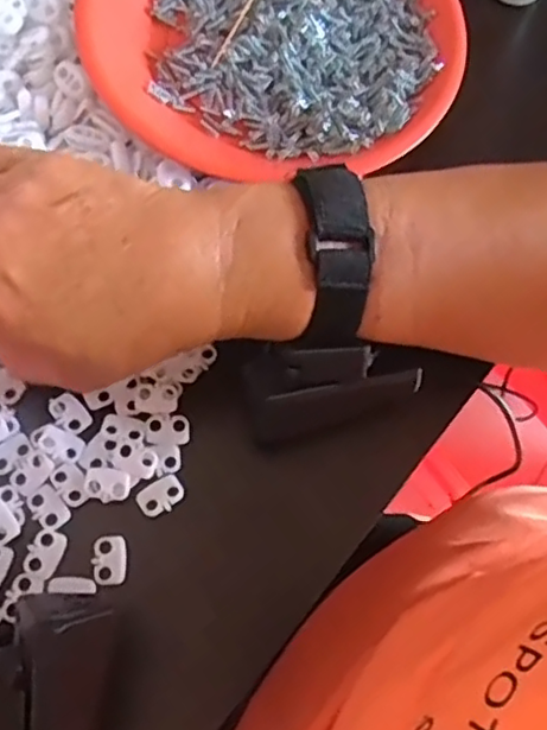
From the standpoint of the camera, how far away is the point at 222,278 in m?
0.268

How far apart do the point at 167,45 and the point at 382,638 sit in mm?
312

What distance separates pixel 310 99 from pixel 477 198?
0.412ft

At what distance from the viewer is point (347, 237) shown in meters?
0.271

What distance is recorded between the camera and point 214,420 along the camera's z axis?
323 millimetres

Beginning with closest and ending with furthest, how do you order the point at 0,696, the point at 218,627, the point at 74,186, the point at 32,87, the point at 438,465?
1. the point at 0,696
2. the point at 74,186
3. the point at 218,627
4. the point at 32,87
5. the point at 438,465

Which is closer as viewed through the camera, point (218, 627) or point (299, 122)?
point (218, 627)

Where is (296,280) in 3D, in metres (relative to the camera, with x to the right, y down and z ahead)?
(0.008, -0.031, 0.270)

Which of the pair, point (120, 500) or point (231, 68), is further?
point (231, 68)

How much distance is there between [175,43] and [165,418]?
20.5 centimetres

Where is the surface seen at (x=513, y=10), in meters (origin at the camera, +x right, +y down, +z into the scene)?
(0.141, -0.209, 0.429)

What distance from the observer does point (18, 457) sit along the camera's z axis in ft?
1.014

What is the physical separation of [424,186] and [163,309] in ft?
0.373

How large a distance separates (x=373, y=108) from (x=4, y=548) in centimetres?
26.7

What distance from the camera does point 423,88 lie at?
37.0cm

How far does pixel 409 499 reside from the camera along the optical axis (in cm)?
97.0

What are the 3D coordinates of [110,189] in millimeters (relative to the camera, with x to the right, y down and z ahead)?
(-62, -67, 274)

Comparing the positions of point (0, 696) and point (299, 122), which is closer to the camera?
point (0, 696)

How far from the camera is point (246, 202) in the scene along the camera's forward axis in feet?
0.905

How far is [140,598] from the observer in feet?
0.968

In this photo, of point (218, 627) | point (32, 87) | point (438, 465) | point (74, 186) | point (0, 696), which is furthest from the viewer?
point (438, 465)

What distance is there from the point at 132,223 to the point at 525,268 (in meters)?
0.149

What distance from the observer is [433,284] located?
28.3 centimetres
